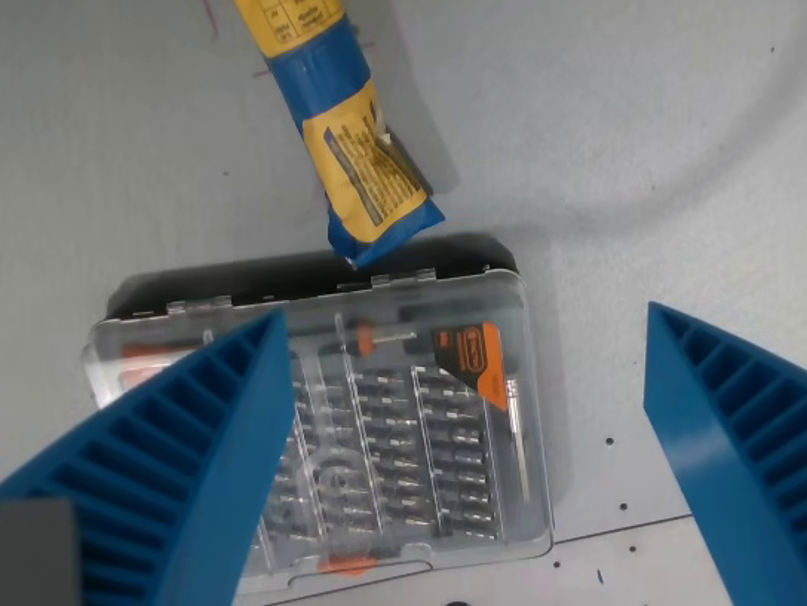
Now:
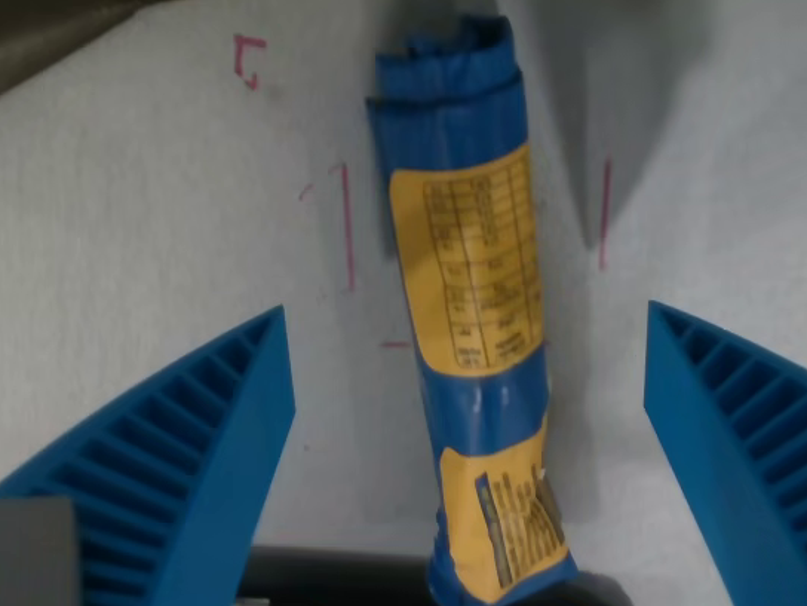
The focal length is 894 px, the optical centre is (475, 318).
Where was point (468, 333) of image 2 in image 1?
[276, 13]
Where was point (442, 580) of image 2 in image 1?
[339, 238]
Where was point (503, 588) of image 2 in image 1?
[378, 227]
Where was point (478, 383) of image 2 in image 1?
[297, 53]
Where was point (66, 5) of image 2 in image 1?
out of view
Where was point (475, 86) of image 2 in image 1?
out of view
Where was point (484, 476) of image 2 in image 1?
[328, 130]
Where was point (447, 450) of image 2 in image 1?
[303, 124]
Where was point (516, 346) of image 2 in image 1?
[316, 18]
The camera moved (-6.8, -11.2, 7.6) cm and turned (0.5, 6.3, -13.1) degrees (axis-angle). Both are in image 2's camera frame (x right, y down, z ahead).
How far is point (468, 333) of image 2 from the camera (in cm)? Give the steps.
Same point in image 1: (276, 13)
Lens distortion: small
Corrected for the turn = (276, 13) rotated by (-0.5, -6.3, 13.1) degrees = (248, -36)
Shift in y = -36 - 333 = -369 px
Pixels from centre = -36 - 318 = -354 px
Depth = (focal length × move down - pixels from centre × move ahead) / shift = (894 × (-11.2) - (-354) × 7.6) / (-369) = (-10012.8 - (-2690.4)) / (-369) = -7322.4 / (-369) = 19.8 cm
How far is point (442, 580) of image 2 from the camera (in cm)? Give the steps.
Same point in image 1: (339, 238)
Lens distortion: small
Corrected for the turn = (339, 238) rotated by (-0.5, -6.3, 13.1) degrees = (259, 203)
Shift in y = 203 - 580 = -377 px
Pixels from centre = 203 - 318 = -115 px
Depth = (focal length × move down - pixels from centre × move ahead) / shift = (894 × (-11.2) - (-115) × 7.6) / (-377) = (-10012.8 - (-874)) / (-377) = -9138.8 / (-377) = 24.2 cm
